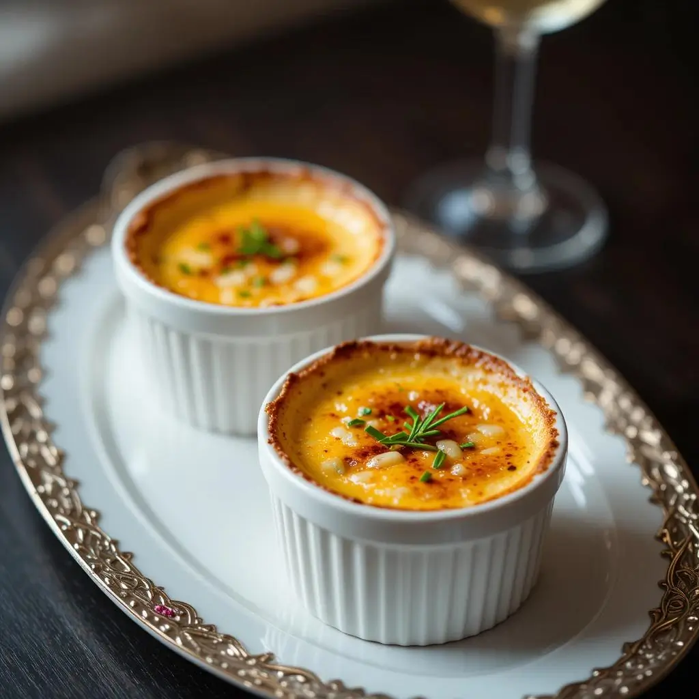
The depth of the white ramekin at [408, 551] is 463 millimeters.
Weighing the ramekin rim at [406, 513] against the glass foot for camera distance, the nearer is the ramekin rim.
The white ramekin at [408, 551] is roughly 86 millimeters across.
